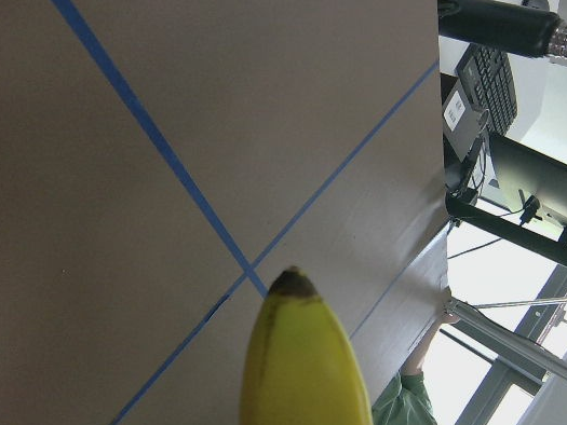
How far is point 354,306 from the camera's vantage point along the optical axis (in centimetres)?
87.2

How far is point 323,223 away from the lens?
2.182ft

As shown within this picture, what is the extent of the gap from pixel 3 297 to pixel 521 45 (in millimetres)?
771

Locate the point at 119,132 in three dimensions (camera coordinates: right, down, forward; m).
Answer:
(-0.124, -0.061, 0.374)

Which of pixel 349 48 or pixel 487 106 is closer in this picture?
pixel 349 48

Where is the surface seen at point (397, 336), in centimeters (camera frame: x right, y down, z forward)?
(25.4, 27.5, 113.0)

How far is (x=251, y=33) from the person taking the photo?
0.43 meters

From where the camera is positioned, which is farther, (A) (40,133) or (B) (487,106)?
(B) (487,106)

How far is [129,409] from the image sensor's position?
0.53m

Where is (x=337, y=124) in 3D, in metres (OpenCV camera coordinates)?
(0.063, -0.103, 0.586)

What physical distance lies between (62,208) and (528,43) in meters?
0.71

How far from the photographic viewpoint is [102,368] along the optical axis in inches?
18.69

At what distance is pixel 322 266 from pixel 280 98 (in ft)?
0.98

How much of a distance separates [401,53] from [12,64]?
0.46 metres

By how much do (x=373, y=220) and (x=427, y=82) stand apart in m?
0.22

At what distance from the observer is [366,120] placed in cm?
62.8

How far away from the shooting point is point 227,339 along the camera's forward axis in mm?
616

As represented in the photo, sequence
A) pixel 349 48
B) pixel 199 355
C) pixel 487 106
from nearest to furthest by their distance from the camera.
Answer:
pixel 349 48, pixel 199 355, pixel 487 106

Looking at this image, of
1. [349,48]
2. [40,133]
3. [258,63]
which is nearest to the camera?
[40,133]

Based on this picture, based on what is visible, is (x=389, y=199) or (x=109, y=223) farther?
(x=389, y=199)

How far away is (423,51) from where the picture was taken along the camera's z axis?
66.0 cm

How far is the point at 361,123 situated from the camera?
24.53 inches
